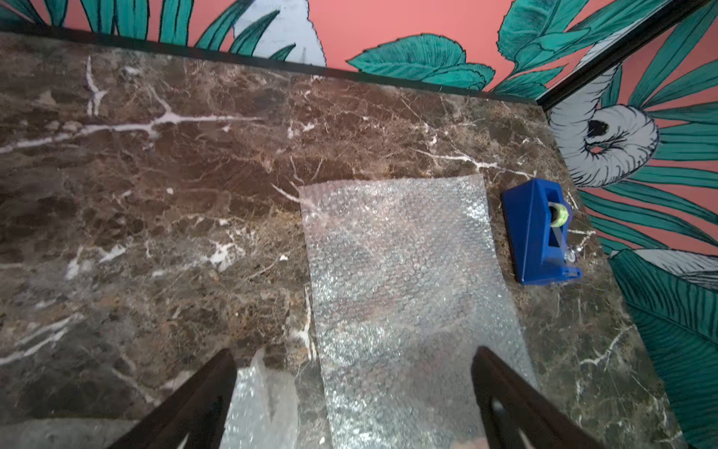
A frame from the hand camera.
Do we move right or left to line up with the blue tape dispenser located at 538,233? right
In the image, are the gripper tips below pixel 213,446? no
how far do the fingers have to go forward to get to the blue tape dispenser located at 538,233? 10.6 inches
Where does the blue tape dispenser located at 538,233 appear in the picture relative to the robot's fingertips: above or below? above
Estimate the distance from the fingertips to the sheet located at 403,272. 10.0 inches
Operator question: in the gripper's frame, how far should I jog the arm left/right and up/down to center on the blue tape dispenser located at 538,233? 11.2 inches right, 4.1 inches down
